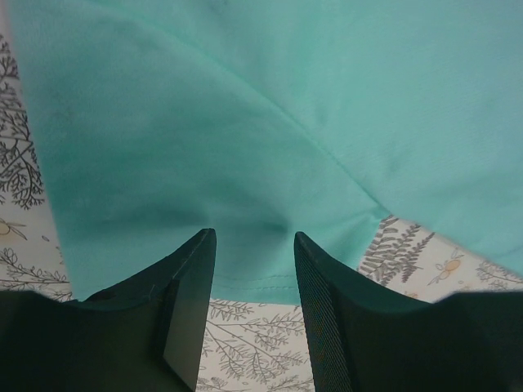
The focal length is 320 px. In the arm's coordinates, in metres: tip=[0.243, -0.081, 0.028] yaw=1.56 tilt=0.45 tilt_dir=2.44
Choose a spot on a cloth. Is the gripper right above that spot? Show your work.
Cloth: at (260, 122)
Spot straight below the gripper: (243, 219)
Gap right in the picture ≈ 0.008 m
Gap up in the picture ≈ 0.049 m
Picture right, in the arm's axes = (cos(yaw), sin(yaw)) = (cos(1.56), sin(1.56)) = (0.011, 1.000)
Picture up, in the arm's axes = (-sin(yaw), cos(yaw)) = (-1.000, 0.011)
Move = gap right * picture right + gap up * picture up = 0.008 * (0.011, 1.000) + 0.049 * (-1.000, 0.011) = (-0.049, 0.009) m
Goal = tip + move = (0.243, -0.081) + (-0.049, 0.009) = (0.194, -0.072) m
Length of the move = sqrt((-0.049)^2 + 0.009^2) = 0.050 m
Lined up (within 0.02 m)? 0.050 >= 0.02, so no
